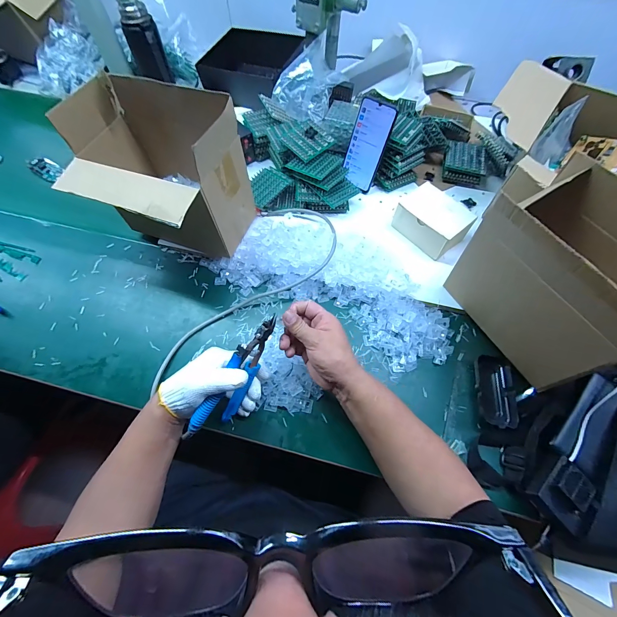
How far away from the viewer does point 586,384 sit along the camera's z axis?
46.6 centimetres

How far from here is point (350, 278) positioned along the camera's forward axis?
54.2cm

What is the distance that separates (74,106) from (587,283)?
0.713 meters

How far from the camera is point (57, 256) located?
1.970ft

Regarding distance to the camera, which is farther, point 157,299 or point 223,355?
point 157,299

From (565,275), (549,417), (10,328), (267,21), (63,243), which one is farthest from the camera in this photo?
(267,21)

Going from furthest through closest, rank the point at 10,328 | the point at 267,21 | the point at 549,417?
the point at 267,21 > the point at 10,328 > the point at 549,417

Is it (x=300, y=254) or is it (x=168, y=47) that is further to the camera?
(x=168, y=47)

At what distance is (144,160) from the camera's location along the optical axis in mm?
599

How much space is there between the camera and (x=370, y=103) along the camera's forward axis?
57.4 centimetres

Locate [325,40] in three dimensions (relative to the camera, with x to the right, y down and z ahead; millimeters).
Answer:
(38, -583, 663)

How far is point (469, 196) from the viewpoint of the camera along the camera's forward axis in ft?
2.158

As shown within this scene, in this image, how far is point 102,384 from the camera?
0.489 meters

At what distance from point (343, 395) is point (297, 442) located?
4.73 inches

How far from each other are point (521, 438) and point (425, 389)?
0.141m

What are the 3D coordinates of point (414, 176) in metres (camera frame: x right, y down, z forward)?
(0.236, -0.294, 0.680)

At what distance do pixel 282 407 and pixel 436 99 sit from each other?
3.002 ft

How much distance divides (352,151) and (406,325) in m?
0.381

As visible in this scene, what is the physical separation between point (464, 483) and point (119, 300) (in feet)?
2.012

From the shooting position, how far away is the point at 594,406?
45.3 cm

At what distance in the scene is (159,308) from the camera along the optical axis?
0.553m

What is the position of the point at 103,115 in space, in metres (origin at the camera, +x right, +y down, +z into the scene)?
(-0.335, -0.315, 0.498)
